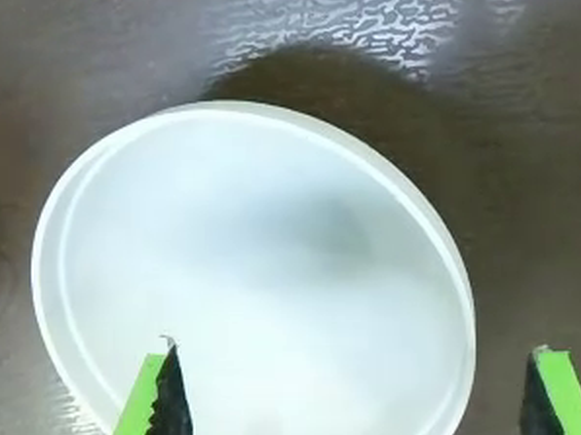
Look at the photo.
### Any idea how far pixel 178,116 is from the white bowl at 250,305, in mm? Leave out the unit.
83

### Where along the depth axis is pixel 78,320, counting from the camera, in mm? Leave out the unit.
191

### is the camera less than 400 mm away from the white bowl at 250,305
Yes

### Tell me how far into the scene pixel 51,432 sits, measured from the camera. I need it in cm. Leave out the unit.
28.6

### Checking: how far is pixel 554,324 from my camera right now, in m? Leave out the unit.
0.204

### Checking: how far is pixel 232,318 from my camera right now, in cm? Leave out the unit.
21.8

